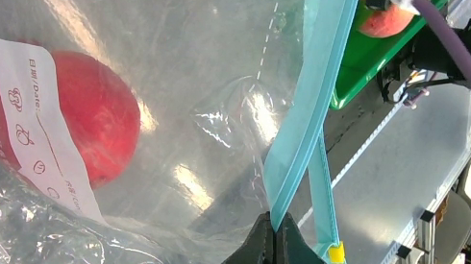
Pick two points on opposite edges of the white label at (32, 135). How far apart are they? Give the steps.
Real size ≈ 3.0 cm
Opposite edges: (11, 143), (66, 125)
Size in the image = √((66 − 11)² + (143 − 125)²) = 58 px
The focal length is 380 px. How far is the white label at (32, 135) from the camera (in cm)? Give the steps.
Depth = focal length × real size ÷ size in the image = 380 × 3.0 ÷ 58 = 19.7 cm
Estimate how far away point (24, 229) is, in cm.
25.3
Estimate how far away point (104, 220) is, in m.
0.289
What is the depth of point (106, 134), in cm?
20.9
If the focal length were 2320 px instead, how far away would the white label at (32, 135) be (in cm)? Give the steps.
Depth = focal length × real size ÷ size in the image = 2320 × 3.0 ÷ 58 = 120.0 cm
